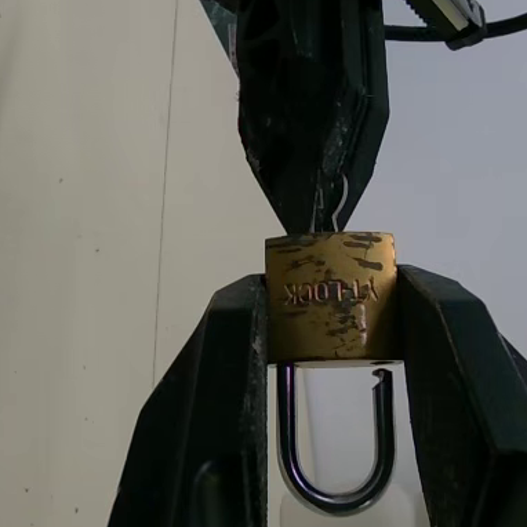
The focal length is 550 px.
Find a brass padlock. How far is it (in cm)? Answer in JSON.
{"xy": [329, 280], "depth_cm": 9.2}
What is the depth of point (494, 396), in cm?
6.3
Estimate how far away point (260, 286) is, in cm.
9.6
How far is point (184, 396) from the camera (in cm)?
6.8
